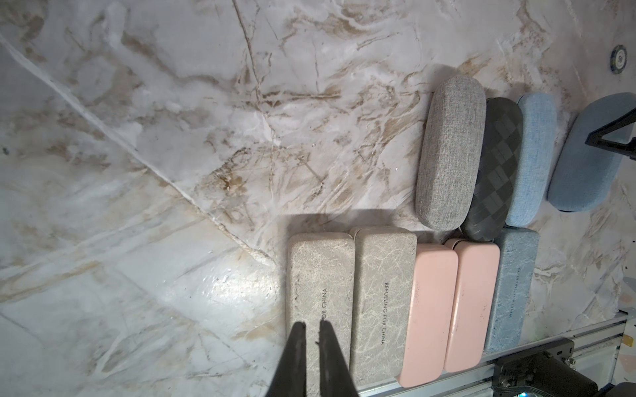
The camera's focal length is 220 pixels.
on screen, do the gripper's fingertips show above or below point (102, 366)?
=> above
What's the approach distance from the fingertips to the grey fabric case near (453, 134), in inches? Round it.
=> 7
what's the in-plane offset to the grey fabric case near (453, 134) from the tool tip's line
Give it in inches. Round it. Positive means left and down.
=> -6, -2
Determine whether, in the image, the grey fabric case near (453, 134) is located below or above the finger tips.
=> above
